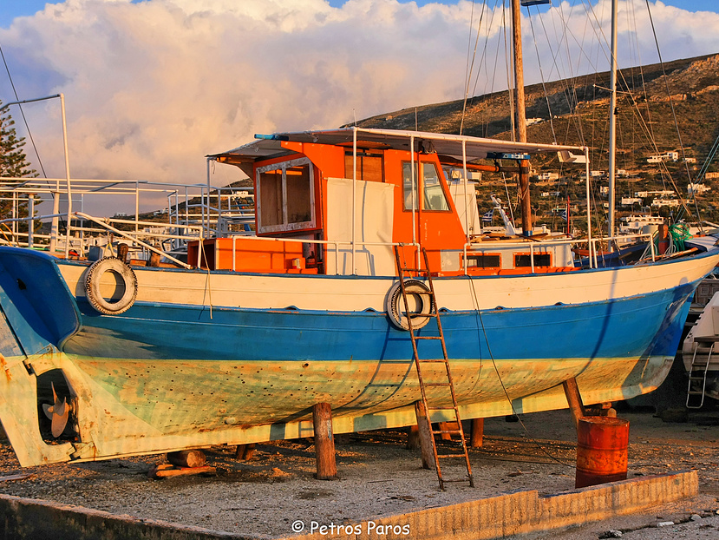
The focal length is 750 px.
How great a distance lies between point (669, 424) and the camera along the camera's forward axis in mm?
14520

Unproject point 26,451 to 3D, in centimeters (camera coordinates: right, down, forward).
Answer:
(-375, 204, 836)

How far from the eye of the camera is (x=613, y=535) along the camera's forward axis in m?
6.74

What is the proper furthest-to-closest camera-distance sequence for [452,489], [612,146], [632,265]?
[612,146]
[632,265]
[452,489]

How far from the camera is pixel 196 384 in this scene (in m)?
8.96

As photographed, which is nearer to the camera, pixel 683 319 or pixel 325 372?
pixel 325 372

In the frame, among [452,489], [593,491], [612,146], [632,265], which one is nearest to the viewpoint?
[593,491]

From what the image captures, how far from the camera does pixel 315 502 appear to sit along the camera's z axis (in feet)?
26.6

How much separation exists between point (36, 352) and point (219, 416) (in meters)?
2.30

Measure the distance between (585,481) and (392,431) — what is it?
641 cm

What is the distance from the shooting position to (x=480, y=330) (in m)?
10.2

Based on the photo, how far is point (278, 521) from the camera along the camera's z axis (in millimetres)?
7202

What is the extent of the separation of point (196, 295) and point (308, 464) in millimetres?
3556

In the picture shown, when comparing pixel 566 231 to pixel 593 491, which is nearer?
pixel 593 491

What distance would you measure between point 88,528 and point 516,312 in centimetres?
625

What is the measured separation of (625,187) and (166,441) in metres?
70.5

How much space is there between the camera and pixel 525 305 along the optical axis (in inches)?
412

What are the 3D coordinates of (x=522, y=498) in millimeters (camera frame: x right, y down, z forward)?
(1487, 2084, 6827)

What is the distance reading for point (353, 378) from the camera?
960 centimetres

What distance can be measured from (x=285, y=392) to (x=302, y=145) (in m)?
3.34

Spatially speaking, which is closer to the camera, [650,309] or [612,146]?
[650,309]

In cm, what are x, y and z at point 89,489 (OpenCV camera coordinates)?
(-331, 268, 911)

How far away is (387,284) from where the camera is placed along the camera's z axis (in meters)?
9.55
